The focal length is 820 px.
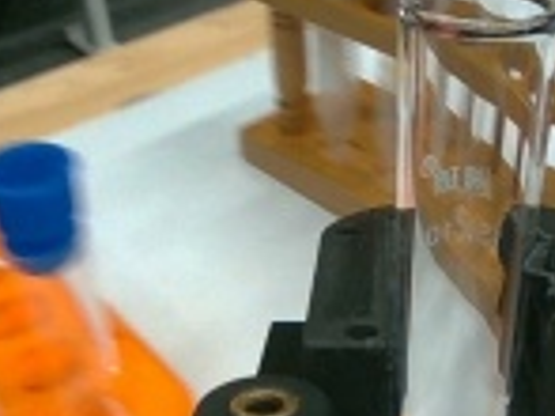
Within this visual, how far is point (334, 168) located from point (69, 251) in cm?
18.2

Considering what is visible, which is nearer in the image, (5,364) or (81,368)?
(81,368)

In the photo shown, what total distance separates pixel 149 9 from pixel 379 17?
1912 millimetres

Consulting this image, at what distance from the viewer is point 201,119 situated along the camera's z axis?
38.9cm

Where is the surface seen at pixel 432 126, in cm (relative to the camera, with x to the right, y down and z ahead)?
(1.4, -0.7, 7.2)

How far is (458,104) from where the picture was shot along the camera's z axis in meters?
0.070

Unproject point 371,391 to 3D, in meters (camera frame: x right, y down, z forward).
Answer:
(0.009, 0.017, 0.074)

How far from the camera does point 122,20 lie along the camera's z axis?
2048 millimetres

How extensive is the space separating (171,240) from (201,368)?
0.224 feet

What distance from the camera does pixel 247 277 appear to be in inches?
11.65

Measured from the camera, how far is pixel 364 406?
0.245 feet

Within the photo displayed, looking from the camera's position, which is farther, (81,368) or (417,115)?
(81,368)

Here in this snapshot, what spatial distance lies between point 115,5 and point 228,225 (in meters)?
1.900

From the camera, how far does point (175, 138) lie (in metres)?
0.378

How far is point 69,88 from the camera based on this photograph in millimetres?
464

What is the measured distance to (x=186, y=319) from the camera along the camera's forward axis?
28.2 centimetres

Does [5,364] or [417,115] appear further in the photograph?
[5,364]

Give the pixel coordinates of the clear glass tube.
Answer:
[470, 293]
